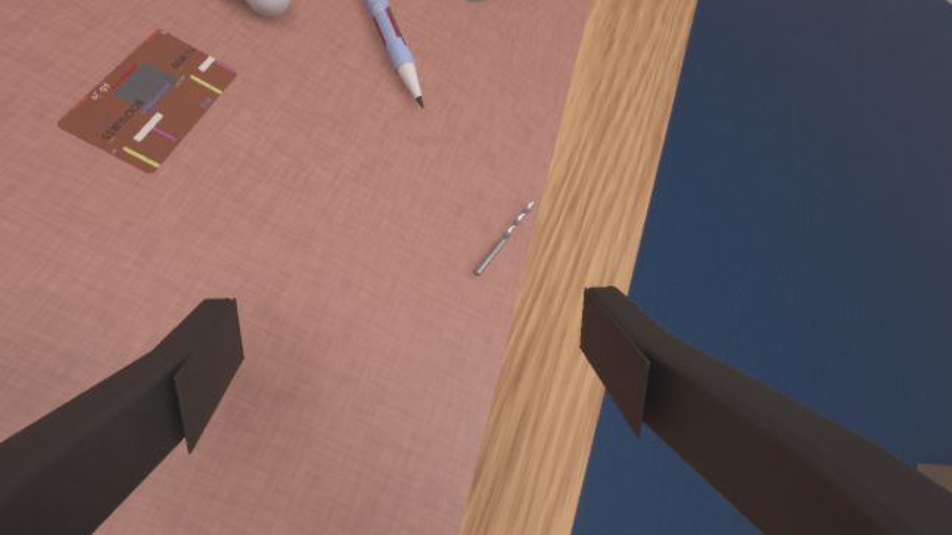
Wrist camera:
- Horizontally speaking, is the drill bit at (500, 242) right of the tool tip?
a. No b. Yes
- b
- Side of the card at (149, 100) with respect to the end effector: left or right?
a. left b. right
- a
- What's the distance from the claw tips to the marker at (389, 30)?
a. 14.6 cm b. 25.3 cm
- b
- How far to the side of the end effector does point (260, 27) lie?
a. 10.0 cm to the right b. 10.0 cm to the left
- b
- I want to know how far the card at (149, 100) is from the camera.
a. 12.5 cm b. 26.5 cm c. 55.8 cm d. 5.9 cm
- b
- gripper has to go right for point (369, 199)?
a. Yes b. No
- b
